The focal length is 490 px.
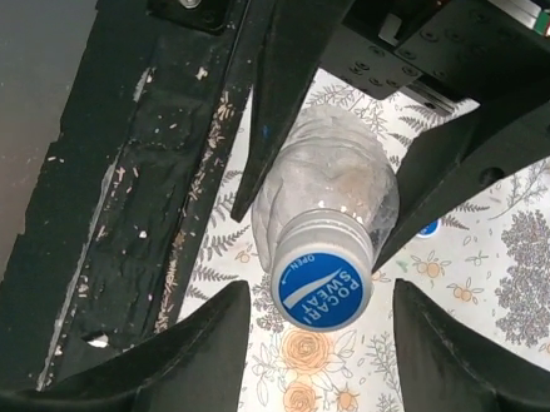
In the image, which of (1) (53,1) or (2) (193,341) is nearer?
(2) (193,341)

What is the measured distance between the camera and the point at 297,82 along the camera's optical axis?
6.55 inches

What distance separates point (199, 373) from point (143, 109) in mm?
381

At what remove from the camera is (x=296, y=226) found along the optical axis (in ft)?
0.512

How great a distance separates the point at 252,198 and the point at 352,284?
75 mm

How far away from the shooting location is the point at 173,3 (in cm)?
45.1

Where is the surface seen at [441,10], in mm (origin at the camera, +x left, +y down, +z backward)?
(-49, -57, -142)

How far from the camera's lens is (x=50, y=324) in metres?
0.406

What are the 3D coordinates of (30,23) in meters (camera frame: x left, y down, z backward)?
(0.209, -0.157, -0.452)

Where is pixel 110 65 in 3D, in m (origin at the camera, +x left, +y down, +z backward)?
(0.140, -0.121, -0.445)

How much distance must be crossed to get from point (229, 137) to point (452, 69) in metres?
0.293

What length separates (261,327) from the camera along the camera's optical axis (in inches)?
15.96

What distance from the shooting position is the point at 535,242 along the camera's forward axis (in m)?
0.418

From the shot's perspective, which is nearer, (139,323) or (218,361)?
(218,361)

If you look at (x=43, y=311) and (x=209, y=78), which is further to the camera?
(x=209, y=78)

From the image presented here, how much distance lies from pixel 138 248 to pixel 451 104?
0.293m

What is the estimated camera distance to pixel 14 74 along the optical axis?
0.444 m

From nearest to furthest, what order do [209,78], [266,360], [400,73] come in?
[400,73] → [266,360] → [209,78]

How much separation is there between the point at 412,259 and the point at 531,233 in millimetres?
114

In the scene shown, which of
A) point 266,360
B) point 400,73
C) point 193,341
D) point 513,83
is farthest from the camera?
point 266,360

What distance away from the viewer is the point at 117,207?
0.426m

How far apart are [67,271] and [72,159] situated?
0.093 meters

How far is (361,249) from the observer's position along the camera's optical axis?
5.72 inches
